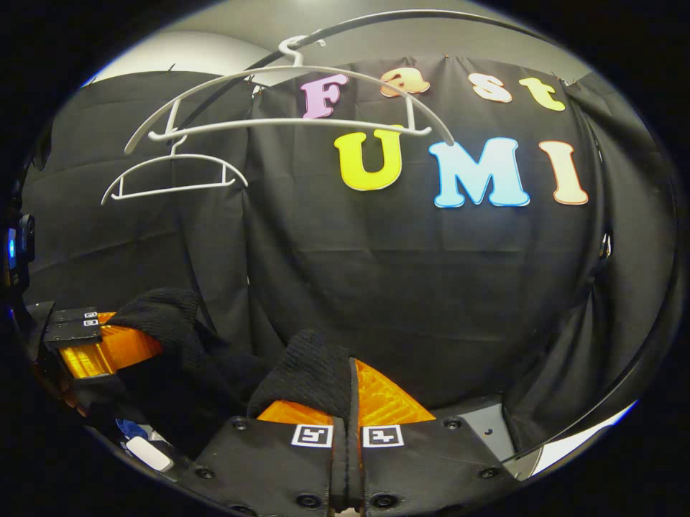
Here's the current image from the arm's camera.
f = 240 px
viewer distance to pixel <332, 324> ... 94.1 centimetres
pixel <264, 248> camera depth ... 103.2 centimetres
pixel <332, 324>–pixel <499, 389> distance ... 88.3 centimetres
line length pixel <502, 397> to pixel <264, 248> ... 146.2 centimetres
depth at pixel <269, 340> ... 106.2 centimetres
distance camera to pixel <198, 271> ... 82.3 centimetres
